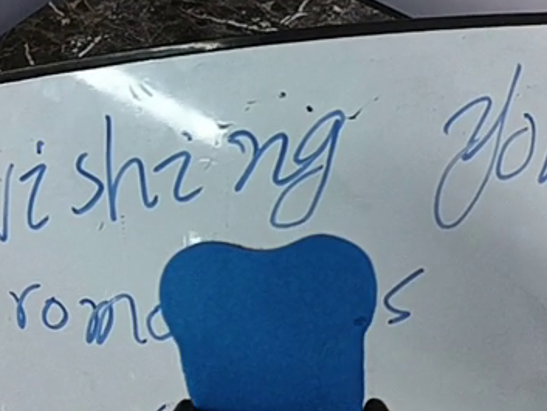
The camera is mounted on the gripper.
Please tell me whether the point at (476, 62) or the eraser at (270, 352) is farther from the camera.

the point at (476, 62)

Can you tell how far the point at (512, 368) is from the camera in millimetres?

249 mm

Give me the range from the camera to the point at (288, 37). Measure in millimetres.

211 mm

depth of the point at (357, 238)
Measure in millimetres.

232 mm

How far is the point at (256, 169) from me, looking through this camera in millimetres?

224 mm

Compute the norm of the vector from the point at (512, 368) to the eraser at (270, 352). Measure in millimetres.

210 mm

